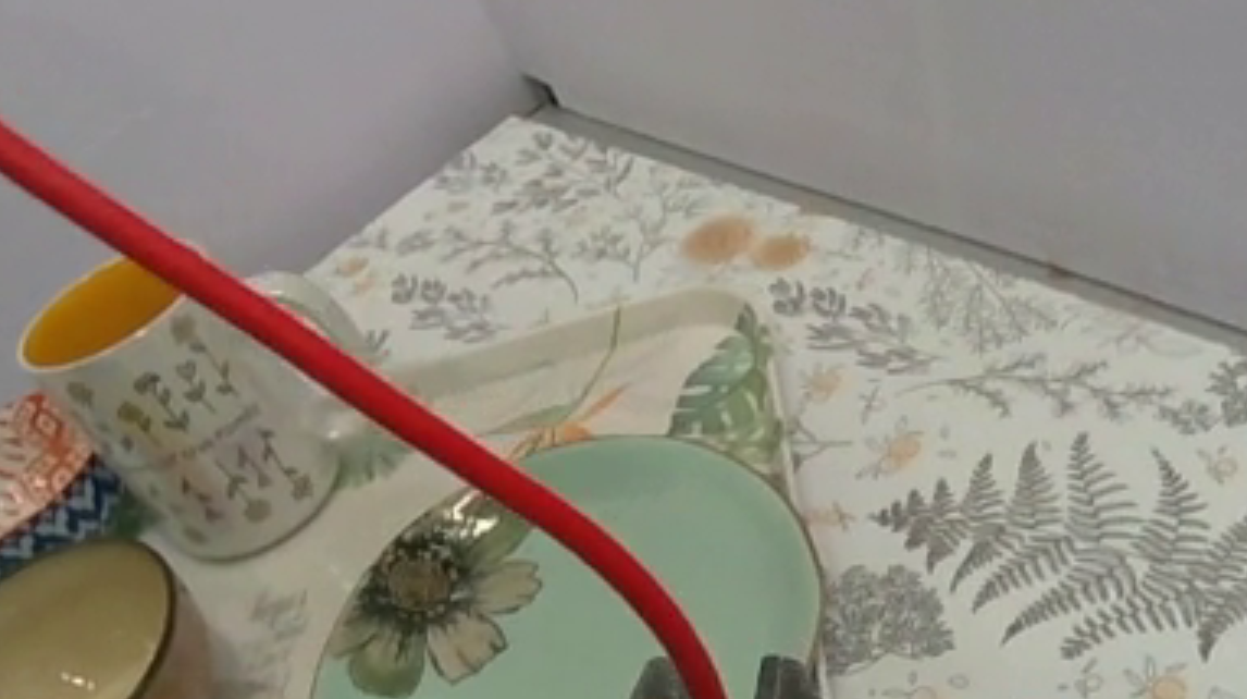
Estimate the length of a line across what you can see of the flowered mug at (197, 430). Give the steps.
Physical size ≈ 14.2 cm
Opposite edges: (37, 319), (316, 513)
Size in pixels = √((316 − 37)² + (513 − 319)²) = 340 px
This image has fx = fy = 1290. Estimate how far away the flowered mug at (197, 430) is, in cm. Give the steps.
Depth = focal length × physical size / size in pixels = 1290 × 14.2 / 340 = 53.9 cm
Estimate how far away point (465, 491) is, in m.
0.539
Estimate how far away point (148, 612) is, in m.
0.504
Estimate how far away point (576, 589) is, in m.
0.503
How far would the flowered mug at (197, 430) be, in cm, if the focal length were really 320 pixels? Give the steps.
Depth = focal length × physical size / size in pixels = 320 × 14.2 / 340 = 13.4 cm
